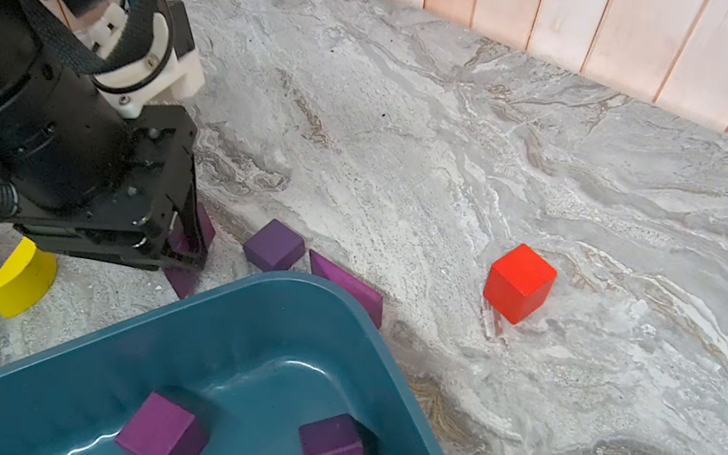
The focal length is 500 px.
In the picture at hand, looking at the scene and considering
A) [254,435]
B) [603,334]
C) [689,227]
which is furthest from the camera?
[689,227]

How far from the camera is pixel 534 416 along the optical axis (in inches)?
10.91

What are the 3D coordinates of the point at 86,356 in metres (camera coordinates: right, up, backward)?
(-0.137, -0.061, -0.241)

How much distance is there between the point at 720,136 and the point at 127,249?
1.579 feet

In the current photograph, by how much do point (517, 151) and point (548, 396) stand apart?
0.216 meters

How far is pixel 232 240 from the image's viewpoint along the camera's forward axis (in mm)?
371

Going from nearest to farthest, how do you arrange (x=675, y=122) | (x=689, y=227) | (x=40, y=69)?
(x=40, y=69), (x=689, y=227), (x=675, y=122)

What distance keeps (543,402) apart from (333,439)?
12.9 centimetres

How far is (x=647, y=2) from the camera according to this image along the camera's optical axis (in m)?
0.486

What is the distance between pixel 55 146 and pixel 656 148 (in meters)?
0.440

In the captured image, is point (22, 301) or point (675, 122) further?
point (675, 122)

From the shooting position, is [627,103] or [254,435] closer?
[254,435]

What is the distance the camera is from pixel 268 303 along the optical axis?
27.1cm

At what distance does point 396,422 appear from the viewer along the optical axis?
23.1 centimetres

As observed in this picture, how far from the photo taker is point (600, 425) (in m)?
0.273

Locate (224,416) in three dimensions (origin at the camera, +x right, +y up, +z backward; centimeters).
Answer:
(-8.1, -10.3, -27.6)

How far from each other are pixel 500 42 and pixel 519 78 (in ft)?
0.210

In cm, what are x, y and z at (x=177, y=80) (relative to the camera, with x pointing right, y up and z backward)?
(-11.0, 7.8, -30.9)

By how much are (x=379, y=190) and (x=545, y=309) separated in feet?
0.511

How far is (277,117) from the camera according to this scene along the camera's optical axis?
1.543ft

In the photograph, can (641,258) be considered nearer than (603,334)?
No

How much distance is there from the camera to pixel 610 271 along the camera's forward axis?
1.142 feet

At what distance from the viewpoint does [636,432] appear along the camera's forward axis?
10.62 inches
